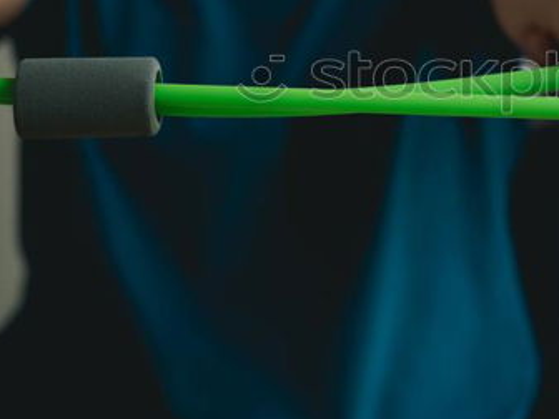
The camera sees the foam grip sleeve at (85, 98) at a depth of 0.75 m.
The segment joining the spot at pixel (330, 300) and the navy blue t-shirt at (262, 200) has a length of 0.10 m.
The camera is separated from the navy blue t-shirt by 1.17 m.
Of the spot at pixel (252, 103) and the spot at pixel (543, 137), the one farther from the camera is the spot at pixel (543, 137).
